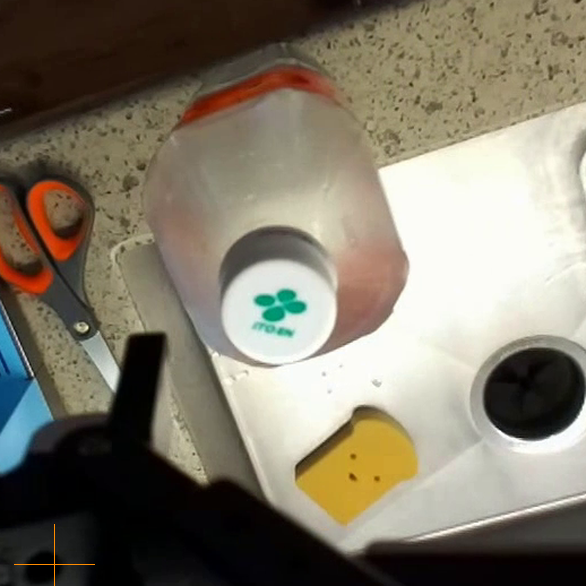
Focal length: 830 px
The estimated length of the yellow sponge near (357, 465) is 10 cm.
